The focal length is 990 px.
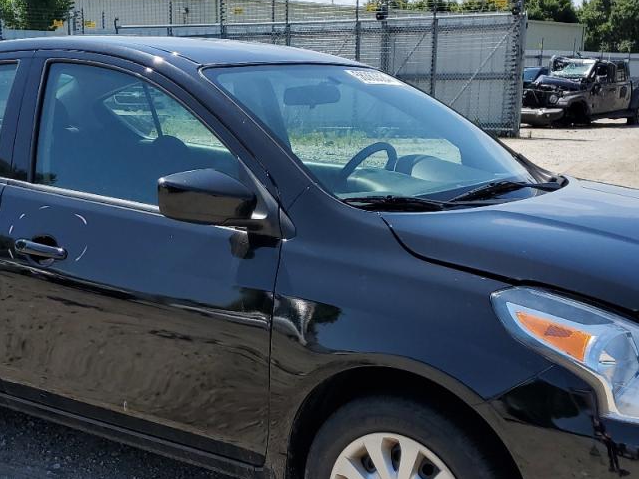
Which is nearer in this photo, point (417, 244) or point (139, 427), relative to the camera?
point (417, 244)

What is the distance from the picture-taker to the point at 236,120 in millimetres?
3364

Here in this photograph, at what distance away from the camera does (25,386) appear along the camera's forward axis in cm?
377

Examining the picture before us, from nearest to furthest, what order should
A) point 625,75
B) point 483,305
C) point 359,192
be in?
point 483,305
point 359,192
point 625,75

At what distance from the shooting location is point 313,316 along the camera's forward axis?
9.81ft

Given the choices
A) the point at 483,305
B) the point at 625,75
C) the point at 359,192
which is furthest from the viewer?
the point at 625,75

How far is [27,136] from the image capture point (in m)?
3.81

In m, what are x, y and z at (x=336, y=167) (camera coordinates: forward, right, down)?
(3.36, 0.06, -0.24)

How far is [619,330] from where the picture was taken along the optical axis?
264cm

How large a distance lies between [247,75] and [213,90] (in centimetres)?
24

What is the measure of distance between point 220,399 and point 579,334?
120 cm

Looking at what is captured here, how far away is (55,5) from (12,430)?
4519 centimetres

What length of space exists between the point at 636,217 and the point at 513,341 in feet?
2.98

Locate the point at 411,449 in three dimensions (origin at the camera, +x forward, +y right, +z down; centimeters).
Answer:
(283, 26, 60)

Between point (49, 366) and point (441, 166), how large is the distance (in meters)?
1.64

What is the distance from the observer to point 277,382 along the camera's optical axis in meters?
3.07

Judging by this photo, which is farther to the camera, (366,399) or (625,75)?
(625,75)

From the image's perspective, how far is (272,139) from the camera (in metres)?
3.32

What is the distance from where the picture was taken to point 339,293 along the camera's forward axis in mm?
2960

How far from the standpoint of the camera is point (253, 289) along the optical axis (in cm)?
312

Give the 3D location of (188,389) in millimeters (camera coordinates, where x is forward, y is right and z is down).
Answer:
(3299, -441, 505)

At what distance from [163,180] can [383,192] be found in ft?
2.40

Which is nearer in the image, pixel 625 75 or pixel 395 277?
pixel 395 277
